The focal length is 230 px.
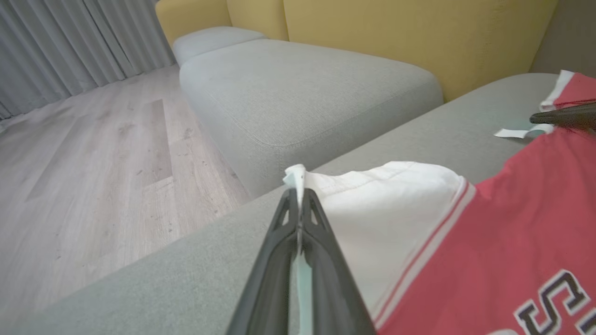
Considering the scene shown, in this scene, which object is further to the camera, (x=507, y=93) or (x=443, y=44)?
(x=443, y=44)

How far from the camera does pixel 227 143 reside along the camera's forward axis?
0.64m

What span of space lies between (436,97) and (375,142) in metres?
0.37

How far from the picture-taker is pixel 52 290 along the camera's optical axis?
0.65 metres

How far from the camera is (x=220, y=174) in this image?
3.173 feet

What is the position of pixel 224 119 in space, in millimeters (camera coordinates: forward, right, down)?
(631, -205, -161)

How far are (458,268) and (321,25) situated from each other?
1166mm

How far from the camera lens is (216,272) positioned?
0.22 m

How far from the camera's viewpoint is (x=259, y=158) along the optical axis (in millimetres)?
483

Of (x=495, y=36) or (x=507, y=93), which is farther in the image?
(x=495, y=36)

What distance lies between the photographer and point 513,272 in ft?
0.53

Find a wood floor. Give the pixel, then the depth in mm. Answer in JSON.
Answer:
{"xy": [93, 149], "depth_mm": 1336}

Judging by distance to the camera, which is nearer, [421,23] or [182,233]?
[421,23]

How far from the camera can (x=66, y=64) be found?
238.6 centimetres

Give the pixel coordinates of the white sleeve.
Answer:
(387, 200)

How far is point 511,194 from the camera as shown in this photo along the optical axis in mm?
204

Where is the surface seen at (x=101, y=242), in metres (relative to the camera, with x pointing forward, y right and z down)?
(0.765, -0.681, 0.228)

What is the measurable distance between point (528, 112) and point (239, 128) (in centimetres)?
54.3

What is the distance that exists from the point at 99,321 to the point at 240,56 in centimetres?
96.2
